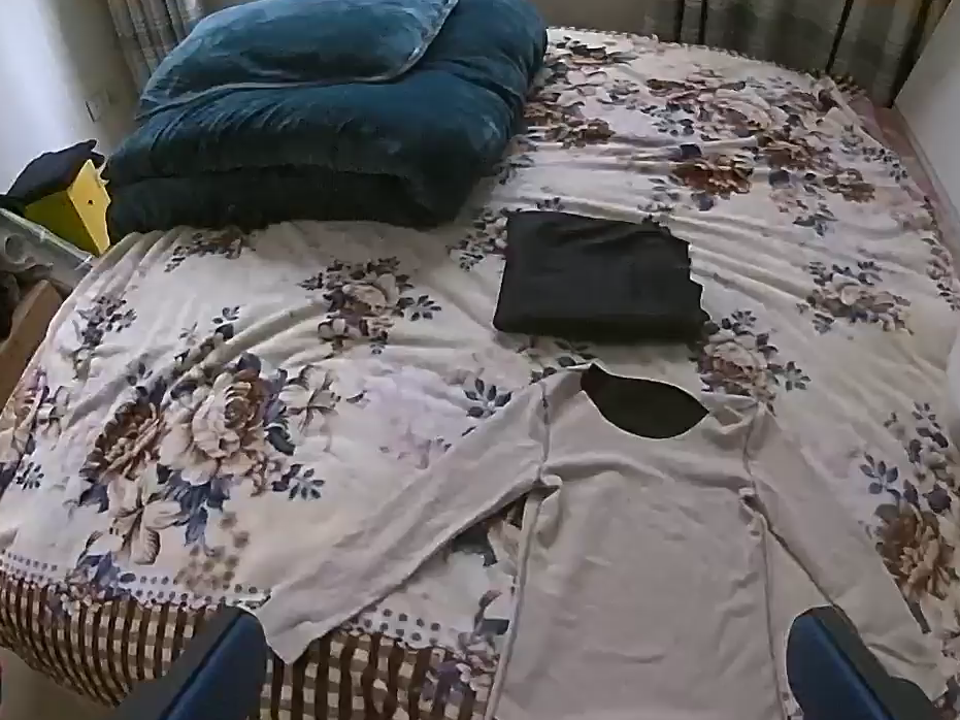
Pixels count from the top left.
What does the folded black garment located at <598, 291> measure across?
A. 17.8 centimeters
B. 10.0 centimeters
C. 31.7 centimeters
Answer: C
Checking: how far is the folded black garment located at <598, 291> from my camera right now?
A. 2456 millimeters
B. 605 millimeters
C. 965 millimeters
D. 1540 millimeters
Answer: C
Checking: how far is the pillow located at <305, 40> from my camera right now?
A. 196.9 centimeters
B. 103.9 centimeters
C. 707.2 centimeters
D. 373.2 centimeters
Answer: B
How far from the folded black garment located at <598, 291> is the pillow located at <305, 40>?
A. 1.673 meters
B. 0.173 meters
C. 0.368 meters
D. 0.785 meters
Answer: D
